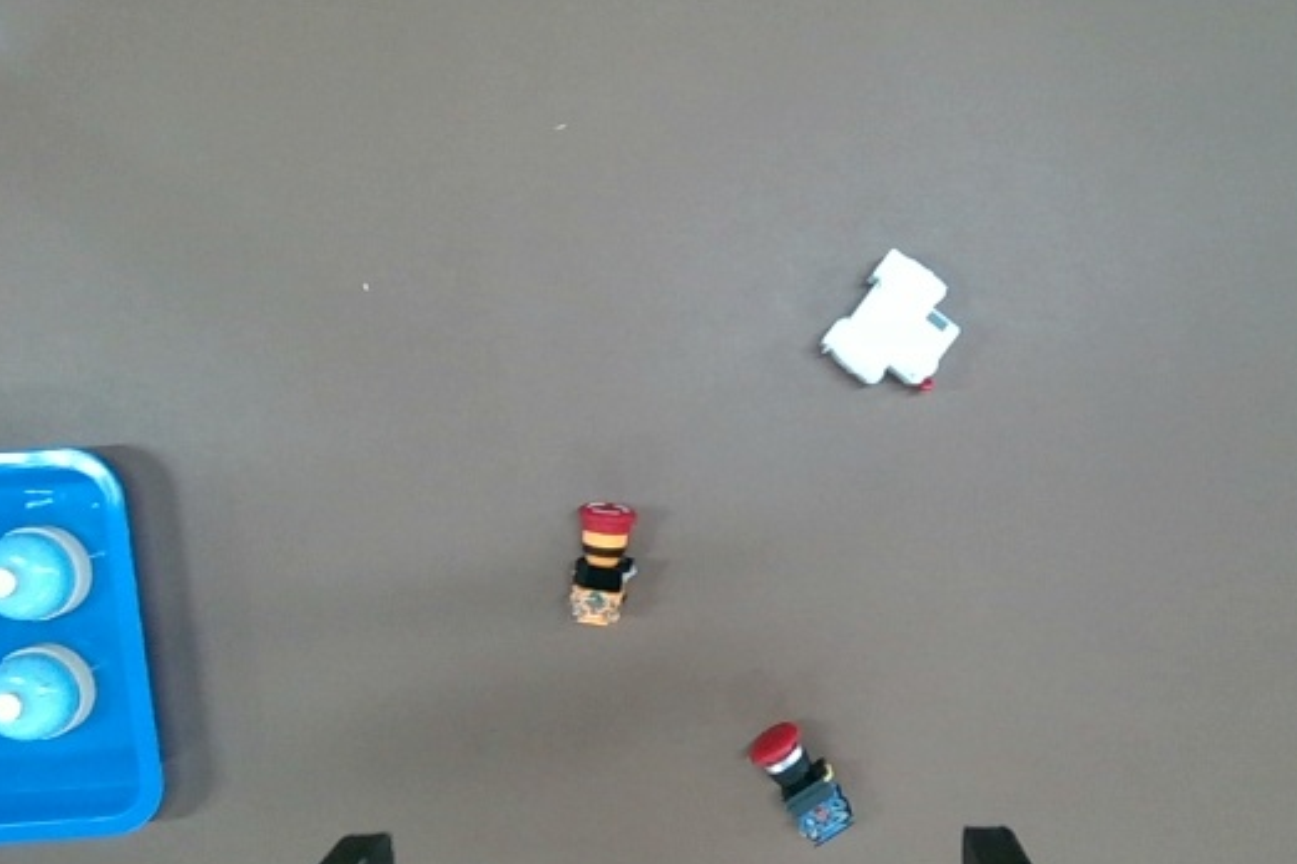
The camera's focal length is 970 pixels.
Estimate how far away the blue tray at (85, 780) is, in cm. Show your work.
Physical size ≈ 26.2 cm
Edge pixels: (52, 451), (52, 837)
Size in pixels = 837 - 451 = 386 px
Depth = focal length * physical size / size in pixels = 970 * 26.2 / 386 = 65.8 cm
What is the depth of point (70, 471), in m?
0.649
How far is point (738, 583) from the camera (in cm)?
66.0
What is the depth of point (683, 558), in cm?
65.9
